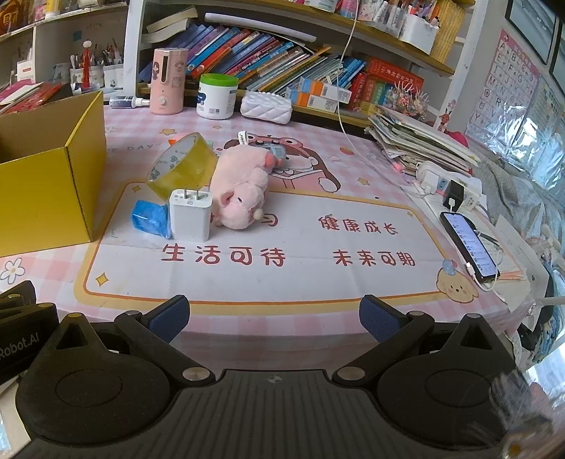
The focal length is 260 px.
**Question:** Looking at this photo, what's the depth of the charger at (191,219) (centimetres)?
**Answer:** 26.8

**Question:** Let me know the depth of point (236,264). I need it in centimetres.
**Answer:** 28.0

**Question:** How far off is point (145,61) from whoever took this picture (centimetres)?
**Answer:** 57.8

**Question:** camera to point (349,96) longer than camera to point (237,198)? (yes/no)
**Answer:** yes

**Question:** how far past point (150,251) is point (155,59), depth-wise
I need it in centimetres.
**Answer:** 20.1

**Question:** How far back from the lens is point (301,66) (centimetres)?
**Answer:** 64.6

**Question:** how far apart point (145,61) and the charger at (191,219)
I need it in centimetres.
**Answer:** 64.1

